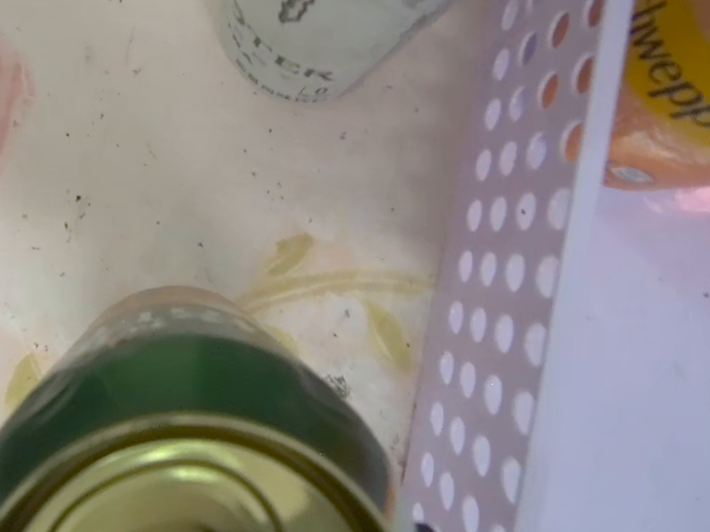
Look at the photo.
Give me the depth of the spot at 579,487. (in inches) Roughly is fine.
9 in

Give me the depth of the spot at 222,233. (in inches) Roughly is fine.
8 in

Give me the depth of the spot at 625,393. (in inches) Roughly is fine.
9 in

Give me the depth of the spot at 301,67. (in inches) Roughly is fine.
6 in

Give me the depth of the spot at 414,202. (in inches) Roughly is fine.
9 in

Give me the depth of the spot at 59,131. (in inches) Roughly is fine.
7 in

